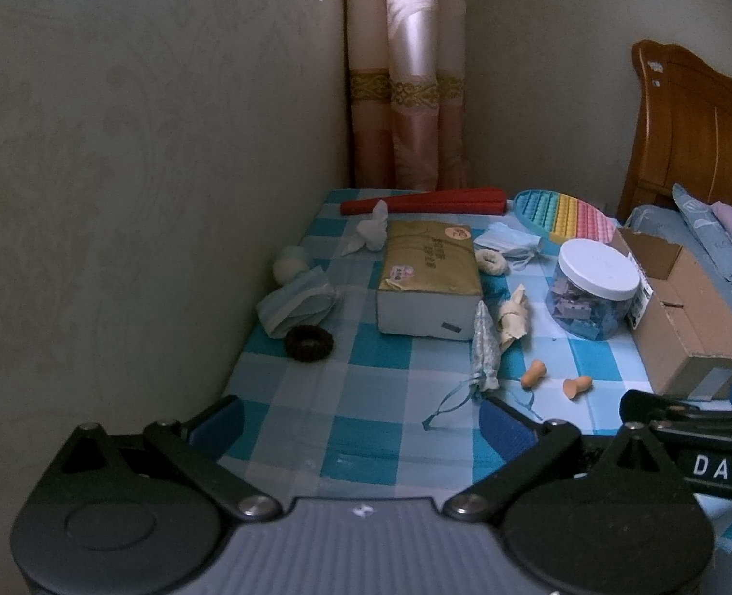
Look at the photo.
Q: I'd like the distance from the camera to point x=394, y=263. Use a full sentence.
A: The distance between the camera and point x=394, y=263 comes out to 33.5 centimetres.
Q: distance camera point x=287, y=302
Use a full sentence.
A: Relative to the camera, point x=287, y=302 sits at a depth of 34.5 centimetres.
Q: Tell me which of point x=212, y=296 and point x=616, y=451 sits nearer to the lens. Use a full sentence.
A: Of point x=212, y=296 and point x=616, y=451, the camera is closer to point x=616, y=451.
